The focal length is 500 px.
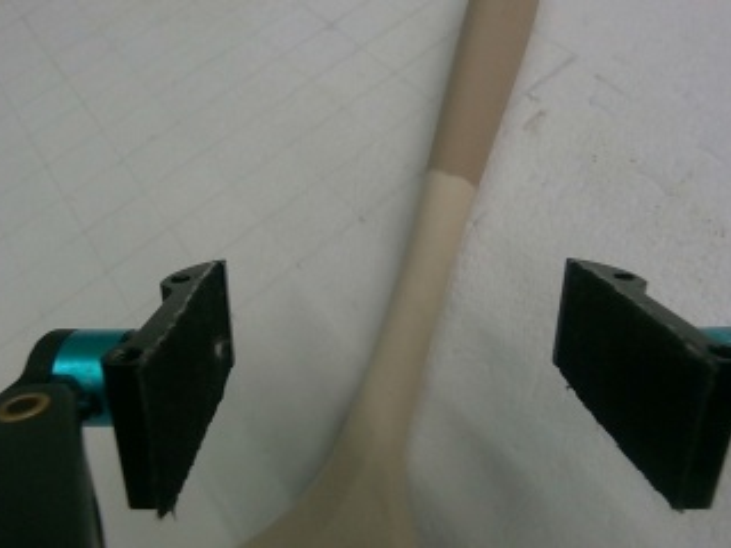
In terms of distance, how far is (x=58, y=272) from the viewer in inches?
6.13

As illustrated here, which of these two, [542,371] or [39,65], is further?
[39,65]

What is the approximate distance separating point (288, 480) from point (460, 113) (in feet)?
0.398

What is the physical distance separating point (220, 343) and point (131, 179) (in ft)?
0.340

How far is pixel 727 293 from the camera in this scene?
12.8 cm

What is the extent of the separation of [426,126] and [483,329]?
0.235ft

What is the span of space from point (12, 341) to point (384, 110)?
0.139m

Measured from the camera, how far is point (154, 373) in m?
0.065

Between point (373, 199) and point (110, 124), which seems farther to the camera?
point (110, 124)

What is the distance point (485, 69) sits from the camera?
0.553 feet

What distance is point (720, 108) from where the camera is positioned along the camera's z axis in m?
0.153

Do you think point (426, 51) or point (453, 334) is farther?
point (426, 51)

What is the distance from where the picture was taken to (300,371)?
0.130 m

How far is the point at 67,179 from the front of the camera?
17.4 cm

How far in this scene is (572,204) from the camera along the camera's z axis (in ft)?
0.473

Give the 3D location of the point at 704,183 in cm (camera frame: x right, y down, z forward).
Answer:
(9.4, -2.5, 14.2)

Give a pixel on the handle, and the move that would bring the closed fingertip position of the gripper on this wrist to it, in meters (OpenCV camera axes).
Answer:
(458, 147), offset (0.025, -0.046, 0.044)

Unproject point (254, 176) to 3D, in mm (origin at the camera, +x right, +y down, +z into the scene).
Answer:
(-37, -32, 162)
